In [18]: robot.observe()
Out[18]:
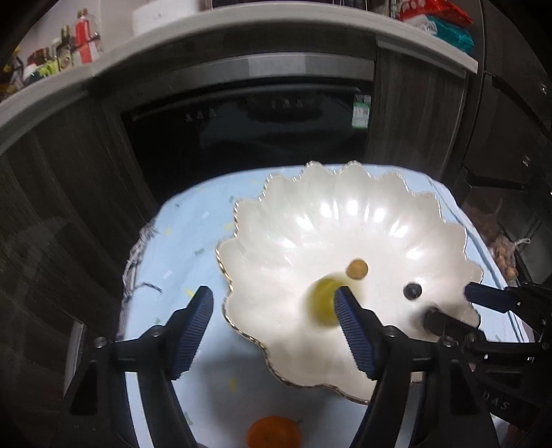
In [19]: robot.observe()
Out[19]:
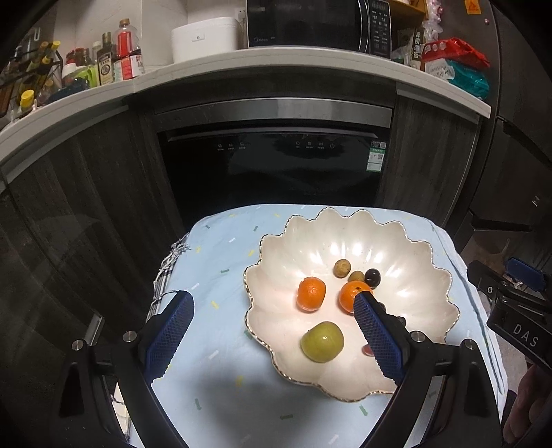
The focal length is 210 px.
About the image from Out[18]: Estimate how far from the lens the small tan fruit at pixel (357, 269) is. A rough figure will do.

9 in

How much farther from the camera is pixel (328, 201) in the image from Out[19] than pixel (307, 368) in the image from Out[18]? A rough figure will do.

17 in

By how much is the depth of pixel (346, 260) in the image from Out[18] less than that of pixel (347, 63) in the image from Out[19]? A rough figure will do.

2 in

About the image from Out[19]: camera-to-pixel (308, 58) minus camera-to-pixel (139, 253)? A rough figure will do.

-7 in

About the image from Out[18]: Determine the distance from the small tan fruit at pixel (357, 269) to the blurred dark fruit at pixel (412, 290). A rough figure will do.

3 in

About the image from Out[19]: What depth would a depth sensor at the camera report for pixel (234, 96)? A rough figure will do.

15 in

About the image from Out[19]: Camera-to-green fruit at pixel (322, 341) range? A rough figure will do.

8 in

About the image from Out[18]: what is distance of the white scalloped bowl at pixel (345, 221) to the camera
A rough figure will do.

11 in

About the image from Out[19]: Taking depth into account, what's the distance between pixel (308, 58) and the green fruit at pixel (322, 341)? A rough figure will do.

18 in

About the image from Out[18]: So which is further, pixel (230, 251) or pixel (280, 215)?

pixel (280, 215)

